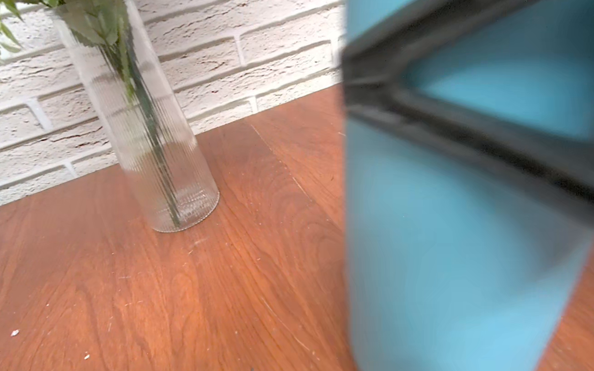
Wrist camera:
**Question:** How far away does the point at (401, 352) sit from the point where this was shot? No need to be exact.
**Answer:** ~5 in

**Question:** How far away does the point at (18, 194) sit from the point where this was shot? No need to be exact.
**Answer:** ~18 in

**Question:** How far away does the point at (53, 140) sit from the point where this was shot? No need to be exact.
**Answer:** ~18 in

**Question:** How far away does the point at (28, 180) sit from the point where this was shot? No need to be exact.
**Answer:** ~18 in

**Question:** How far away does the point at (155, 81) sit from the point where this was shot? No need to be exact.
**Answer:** ~11 in

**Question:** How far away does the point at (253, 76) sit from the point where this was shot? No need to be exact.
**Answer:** ~21 in

